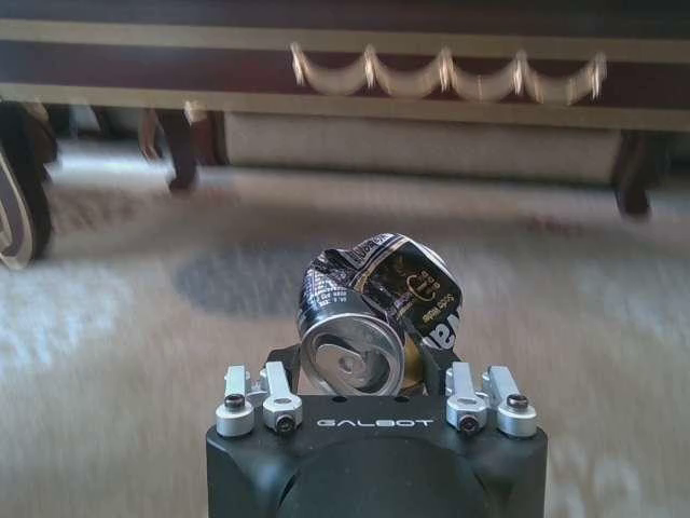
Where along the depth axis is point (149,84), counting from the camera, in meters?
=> The depth is 0.656 meters.
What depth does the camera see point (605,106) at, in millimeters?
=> Close to 616 millimeters.
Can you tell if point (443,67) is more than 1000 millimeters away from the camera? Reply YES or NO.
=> NO
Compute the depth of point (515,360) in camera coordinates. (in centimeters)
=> 56.7 centimeters, roughly.
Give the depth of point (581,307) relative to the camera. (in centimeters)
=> It's 72.4 centimeters away.
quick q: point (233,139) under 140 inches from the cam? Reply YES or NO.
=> YES
